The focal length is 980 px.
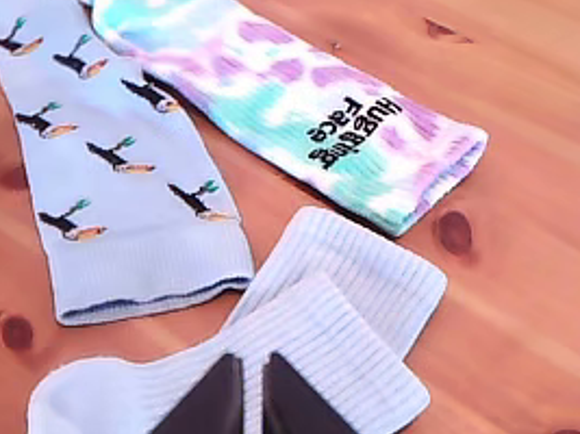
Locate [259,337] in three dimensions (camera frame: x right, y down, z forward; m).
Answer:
(-0.011, 0.044, 0.362)

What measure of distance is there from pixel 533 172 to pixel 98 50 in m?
0.208

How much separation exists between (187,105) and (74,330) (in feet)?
0.433

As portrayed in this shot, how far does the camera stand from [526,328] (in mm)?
387

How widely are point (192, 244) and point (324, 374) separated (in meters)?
0.081

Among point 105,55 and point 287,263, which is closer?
point 287,263

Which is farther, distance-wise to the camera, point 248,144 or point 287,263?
point 248,144

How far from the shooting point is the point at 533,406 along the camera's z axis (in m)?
0.365

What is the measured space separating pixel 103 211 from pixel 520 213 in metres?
0.177

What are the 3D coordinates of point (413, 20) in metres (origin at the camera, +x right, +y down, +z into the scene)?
(0.064, -0.102, 0.509)

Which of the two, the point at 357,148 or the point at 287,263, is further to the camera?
the point at 357,148

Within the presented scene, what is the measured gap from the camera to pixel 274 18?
1.659 ft

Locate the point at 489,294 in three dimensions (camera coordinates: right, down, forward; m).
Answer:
(0.079, 0.030, 0.397)

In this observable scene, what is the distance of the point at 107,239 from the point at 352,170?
0.359 ft

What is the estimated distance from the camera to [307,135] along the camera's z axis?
442 millimetres

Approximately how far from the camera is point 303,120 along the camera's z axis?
17.69 inches

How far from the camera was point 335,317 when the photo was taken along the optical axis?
0.366m

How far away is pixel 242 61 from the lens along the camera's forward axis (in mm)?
473

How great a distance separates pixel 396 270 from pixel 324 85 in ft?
0.371

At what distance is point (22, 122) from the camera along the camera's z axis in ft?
1.440

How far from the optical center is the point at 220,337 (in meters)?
0.362
